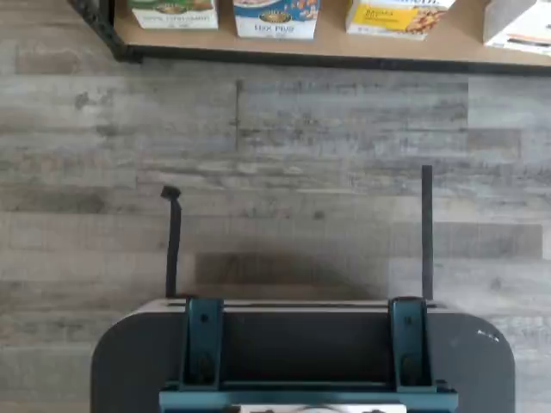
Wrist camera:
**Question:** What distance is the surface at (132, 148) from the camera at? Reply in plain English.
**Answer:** The depth of the surface at (132, 148) is 945 millimeters.

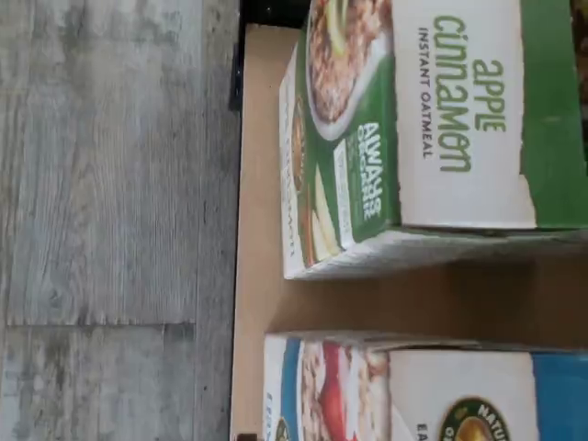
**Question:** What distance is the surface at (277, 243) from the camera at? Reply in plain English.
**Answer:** The depth of the surface at (277, 243) is 356 millimeters.

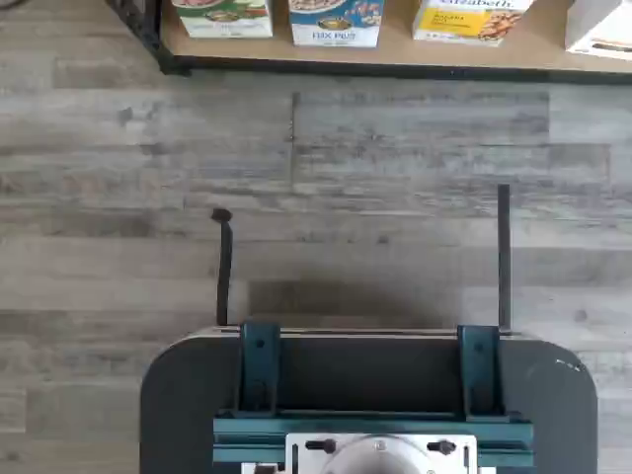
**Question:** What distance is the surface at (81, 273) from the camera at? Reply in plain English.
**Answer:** The depth of the surface at (81, 273) is 998 millimeters.

